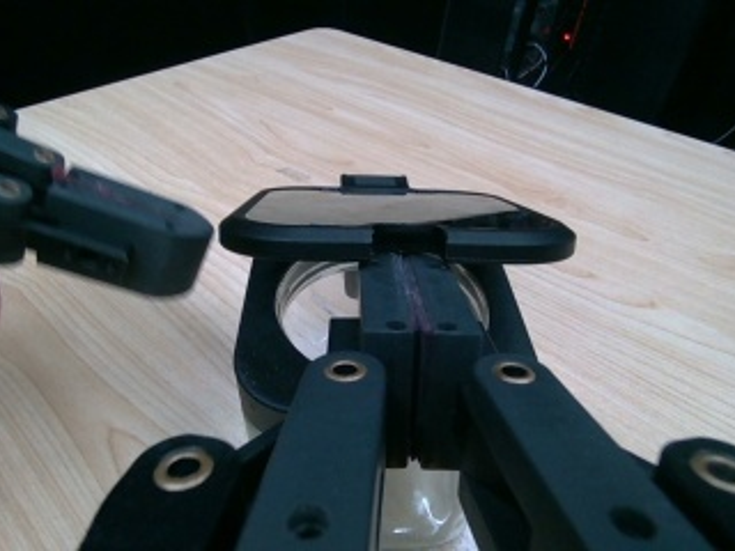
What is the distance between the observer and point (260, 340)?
0.325ft

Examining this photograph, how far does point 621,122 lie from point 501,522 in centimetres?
45.0

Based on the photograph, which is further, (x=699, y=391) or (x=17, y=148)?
(x=699, y=391)

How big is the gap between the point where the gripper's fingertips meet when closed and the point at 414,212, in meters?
0.030

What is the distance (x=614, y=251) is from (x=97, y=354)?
27.7 cm

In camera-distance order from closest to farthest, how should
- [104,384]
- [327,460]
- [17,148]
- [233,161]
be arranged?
[327,460] < [17,148] < [104,384] < [233,161]

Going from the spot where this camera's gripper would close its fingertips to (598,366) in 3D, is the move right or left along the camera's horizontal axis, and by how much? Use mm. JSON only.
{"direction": "right", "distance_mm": 98}

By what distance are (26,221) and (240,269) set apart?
0.490ft

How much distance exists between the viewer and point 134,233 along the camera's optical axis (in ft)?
0.405

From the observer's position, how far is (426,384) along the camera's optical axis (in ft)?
0.261

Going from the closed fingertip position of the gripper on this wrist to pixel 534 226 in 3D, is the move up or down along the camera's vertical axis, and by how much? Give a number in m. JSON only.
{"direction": "up", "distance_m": 0.018}

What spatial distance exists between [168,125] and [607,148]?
0.346 m

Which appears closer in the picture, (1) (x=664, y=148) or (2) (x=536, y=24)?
(1) (x=664, y=148)

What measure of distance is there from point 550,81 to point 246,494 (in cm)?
194.8

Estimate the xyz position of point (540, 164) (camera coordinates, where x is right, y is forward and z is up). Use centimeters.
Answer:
(12.7, 36.9, 8.2)

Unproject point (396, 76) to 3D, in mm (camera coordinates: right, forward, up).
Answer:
(28, 488, 195)

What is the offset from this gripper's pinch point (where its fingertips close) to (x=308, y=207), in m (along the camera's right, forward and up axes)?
(-0.023, 0.024, 0.025)

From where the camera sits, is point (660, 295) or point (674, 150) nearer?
point (660, 295)

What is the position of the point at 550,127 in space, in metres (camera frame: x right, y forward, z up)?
(0.152, 0.417, 0.123)

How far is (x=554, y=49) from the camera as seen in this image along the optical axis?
170.0 centimetres

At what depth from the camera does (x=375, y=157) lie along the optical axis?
36.4 cm

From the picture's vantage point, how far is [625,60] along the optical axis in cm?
147.6

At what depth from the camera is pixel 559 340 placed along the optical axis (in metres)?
0.237

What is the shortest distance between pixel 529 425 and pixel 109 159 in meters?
0.360

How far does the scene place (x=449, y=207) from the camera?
140 mm

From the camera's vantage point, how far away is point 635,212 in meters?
0.327

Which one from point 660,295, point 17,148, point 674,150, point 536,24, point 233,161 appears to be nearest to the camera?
point 17,148
